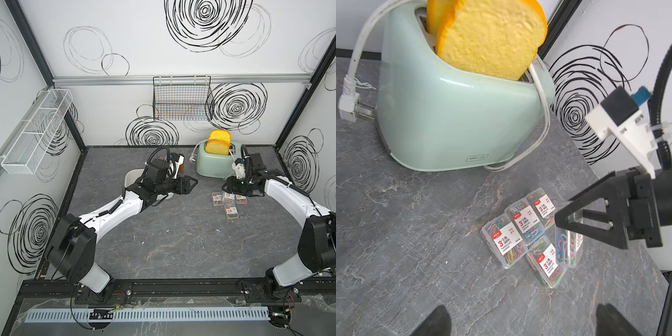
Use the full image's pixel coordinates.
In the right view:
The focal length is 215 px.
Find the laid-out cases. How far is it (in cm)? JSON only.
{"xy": [519, 230], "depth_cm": 35.3}
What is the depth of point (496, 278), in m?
0.320
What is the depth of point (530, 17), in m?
0.204
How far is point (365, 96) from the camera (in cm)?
28.1
